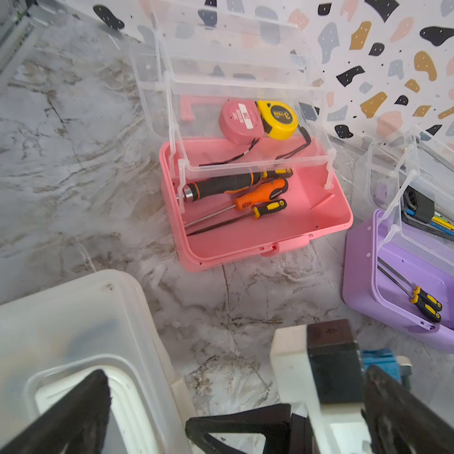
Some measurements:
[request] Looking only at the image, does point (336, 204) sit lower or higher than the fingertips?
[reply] higher
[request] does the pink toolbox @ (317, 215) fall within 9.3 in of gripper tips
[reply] no
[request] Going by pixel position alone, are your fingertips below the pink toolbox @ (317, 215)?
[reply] yes
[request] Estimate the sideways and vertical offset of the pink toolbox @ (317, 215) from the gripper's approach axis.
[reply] right: 5.7 in; down: 3.3 in
